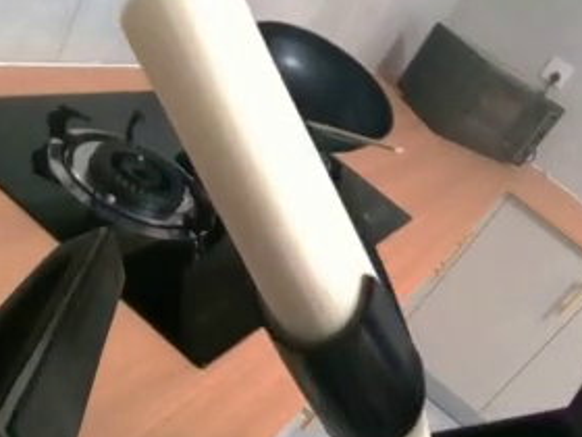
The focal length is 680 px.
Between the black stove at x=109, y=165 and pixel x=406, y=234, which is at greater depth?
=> pixel x=406, y=234
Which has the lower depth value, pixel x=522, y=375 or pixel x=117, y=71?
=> pixel x=117, y=71
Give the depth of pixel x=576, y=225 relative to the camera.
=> 1.79 m
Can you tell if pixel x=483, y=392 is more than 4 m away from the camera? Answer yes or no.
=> no
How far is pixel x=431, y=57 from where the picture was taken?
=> 1.81 m
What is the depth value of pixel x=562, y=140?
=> 1.92 m
